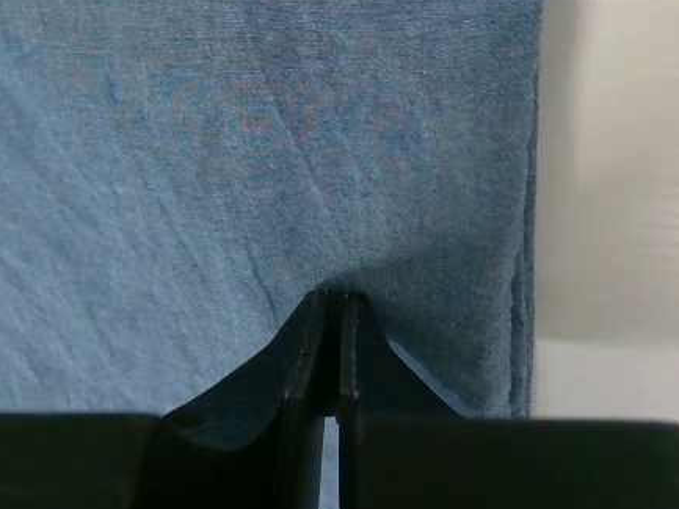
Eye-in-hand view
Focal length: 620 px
> the spot at pixel 570,400 further from lens than the spot at pixel 107,354
True or false?
False
> Tell me the distance from the camera to the spot at pixel 334,88. No need to be exact.
0.12 meters
> Could you check which is nearer to the camera, the spot at pixel 649,240 or the spot at pixel 535,364?
The spot at pixel 649,240
> Tell me how far into the scene the spot at pixel 137,201 sits, measured from the camera. No need to be exact.
0.15 meters
> Could you check if the spot at pixel 170,177 is closer to the camera than 0.06 meters? True or false?
False
> What's the as-the-crow-flies distance from the spot at pixel 334,88 to the spot at pixel 535,364? No need to be exact.
0.07 meters
